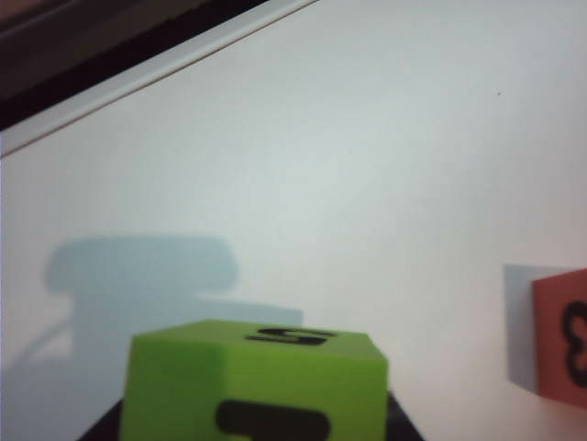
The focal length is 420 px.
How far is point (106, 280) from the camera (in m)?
0.197
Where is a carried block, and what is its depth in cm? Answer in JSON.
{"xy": [253, 385], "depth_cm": 7.4}
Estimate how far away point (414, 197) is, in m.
0.203
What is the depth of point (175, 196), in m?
0.206
